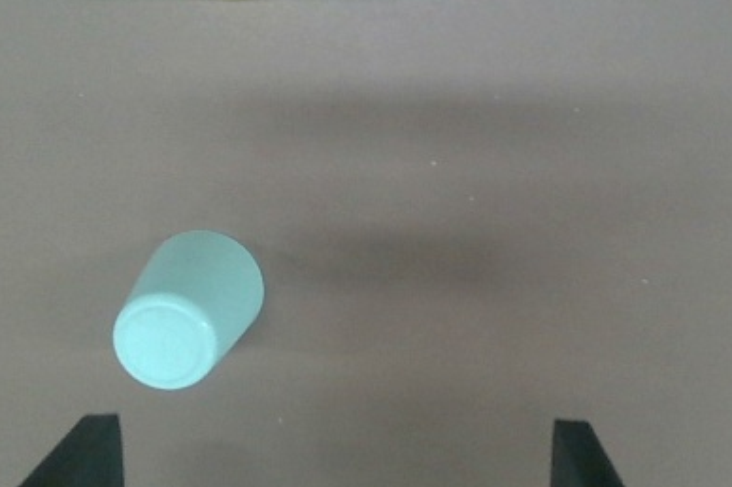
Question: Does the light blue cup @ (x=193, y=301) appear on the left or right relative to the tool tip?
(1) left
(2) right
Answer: (1) left

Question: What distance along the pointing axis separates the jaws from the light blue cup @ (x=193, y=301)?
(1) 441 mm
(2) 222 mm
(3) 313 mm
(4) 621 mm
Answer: (2) 222 mm

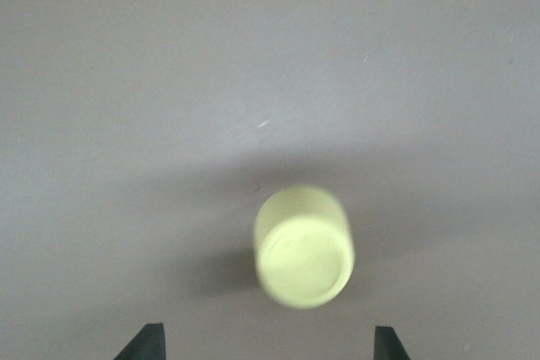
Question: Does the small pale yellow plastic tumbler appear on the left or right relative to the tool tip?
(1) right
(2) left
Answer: (1) right

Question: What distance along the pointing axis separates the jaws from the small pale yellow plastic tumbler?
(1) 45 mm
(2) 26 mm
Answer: (1) 45 mm

